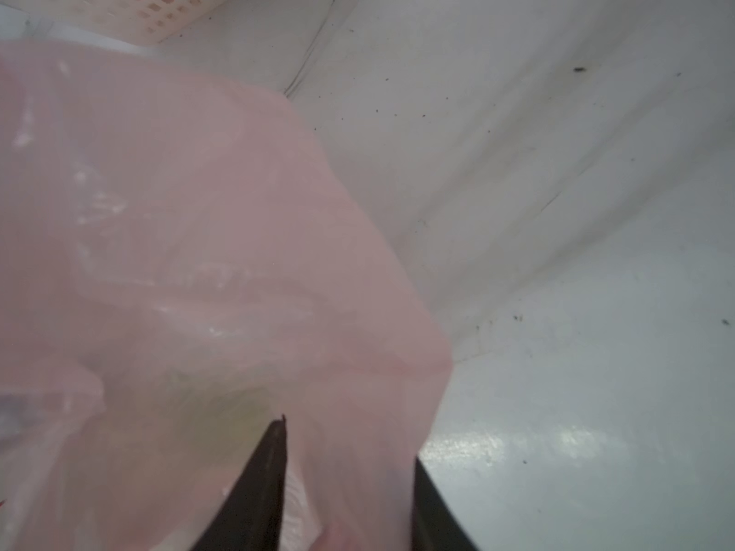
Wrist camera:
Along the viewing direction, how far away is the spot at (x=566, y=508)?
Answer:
I'd estimate 16.9 centimetres.
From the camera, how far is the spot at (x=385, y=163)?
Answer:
Looks like 17.6 centimetres.
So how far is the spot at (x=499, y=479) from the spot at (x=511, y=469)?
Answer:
Approximately 0.8 centimetres.
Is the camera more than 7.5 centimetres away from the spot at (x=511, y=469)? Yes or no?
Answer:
Yes
